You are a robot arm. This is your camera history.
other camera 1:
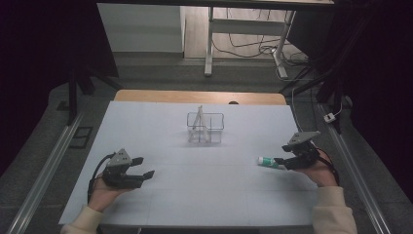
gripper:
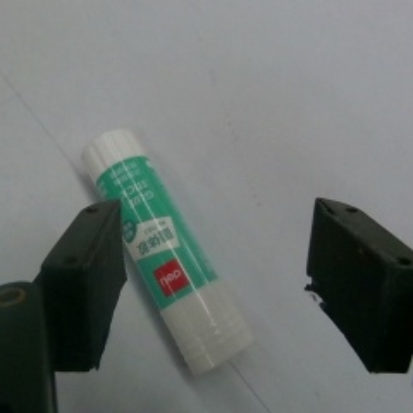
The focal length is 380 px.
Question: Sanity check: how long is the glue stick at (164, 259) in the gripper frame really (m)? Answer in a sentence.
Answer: I'd say 0.096 metres.

